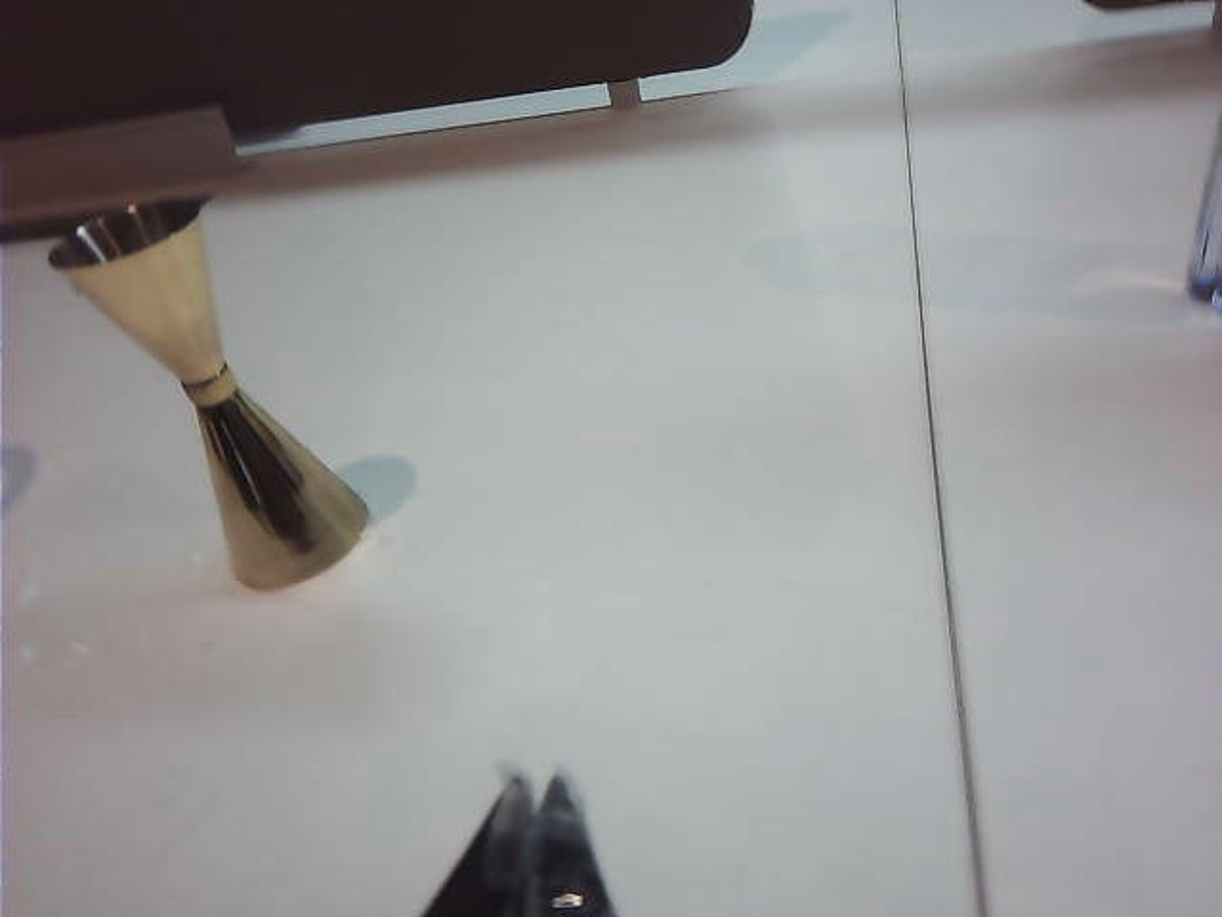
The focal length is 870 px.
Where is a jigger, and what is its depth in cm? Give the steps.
Location: (291, 516)
Edge pixels: (114, 213), (323, 566)
Size in pixels = sqrt((323 - 114)^2 + (566 - 213)^2) = 410 px
Real size: about 13.2 cm
Depth = focal length * real size / size in pixels = 870 * 13.2 / 410 = 28.0 cm
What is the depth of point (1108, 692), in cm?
21.8
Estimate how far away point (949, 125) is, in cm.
52.7
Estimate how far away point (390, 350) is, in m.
0.438
